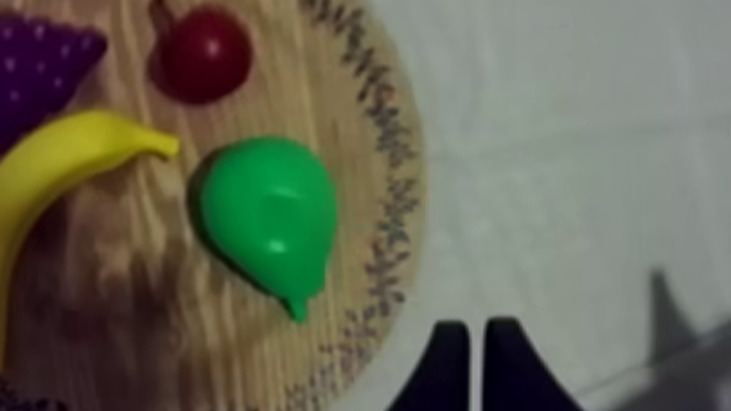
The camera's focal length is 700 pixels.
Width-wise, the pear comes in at 80 millimetres.
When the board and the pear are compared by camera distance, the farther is the board.
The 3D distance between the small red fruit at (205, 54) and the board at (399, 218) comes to 147 millimetres.
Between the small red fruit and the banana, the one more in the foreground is the banana.
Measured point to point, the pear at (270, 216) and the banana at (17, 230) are 126 millimetres apart.
